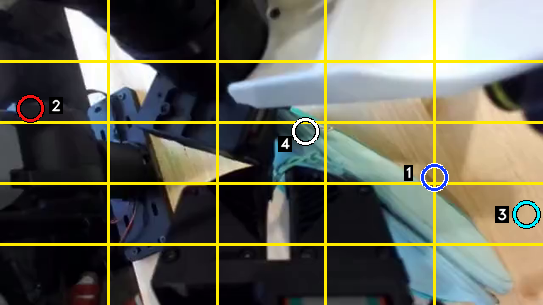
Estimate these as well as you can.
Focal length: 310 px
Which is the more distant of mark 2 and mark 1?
Mark 1.
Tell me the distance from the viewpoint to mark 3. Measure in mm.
260mm.
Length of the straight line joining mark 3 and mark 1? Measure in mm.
76mm.
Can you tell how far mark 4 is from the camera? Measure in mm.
196mm.
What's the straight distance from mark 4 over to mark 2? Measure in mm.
210mm.
